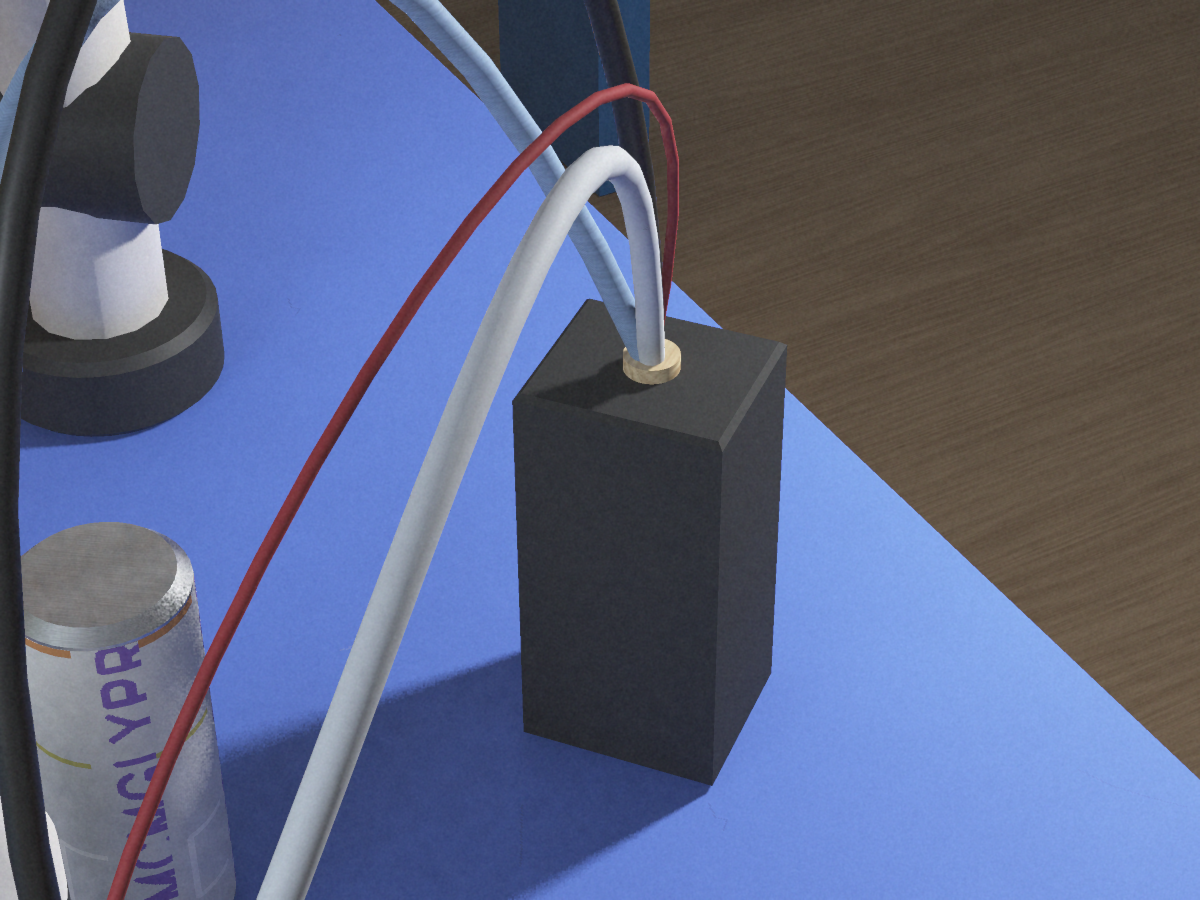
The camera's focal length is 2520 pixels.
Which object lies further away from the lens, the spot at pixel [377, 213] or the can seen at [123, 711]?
The spot at pixel [377, 213]
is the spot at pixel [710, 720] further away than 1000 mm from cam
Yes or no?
No
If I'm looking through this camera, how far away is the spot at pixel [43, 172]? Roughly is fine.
About 457 mm
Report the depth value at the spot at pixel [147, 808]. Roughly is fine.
About 484 mm
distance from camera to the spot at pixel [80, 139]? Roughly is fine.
About 893 mm
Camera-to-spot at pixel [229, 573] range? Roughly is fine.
About 903 mm
